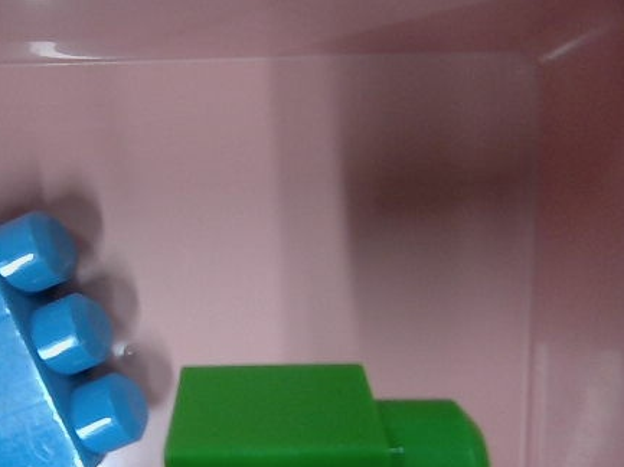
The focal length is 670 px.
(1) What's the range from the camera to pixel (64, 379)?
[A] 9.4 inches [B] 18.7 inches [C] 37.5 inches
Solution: A
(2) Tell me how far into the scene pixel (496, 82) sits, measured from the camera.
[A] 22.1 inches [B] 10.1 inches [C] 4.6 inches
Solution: B
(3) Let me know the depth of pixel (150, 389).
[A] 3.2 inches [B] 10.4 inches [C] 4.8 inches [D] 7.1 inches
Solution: B
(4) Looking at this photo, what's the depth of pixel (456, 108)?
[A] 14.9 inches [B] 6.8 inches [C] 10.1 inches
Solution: C
